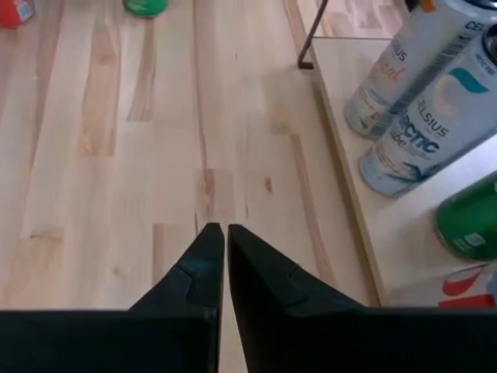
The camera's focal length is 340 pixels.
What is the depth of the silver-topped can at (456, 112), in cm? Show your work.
Real size ~ 5.3 cm
Endpoints: (429, 84), (483, 140)
Apparent size = sqrt((483 - 429)**2 + (140 - 84)**2) = 78 px
Depth = focal length * real size / apparent size = 340 * 5.3 / 78 = 23.1 cm
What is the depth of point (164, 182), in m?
0.369
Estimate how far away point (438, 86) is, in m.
0.232
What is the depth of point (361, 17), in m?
0.521
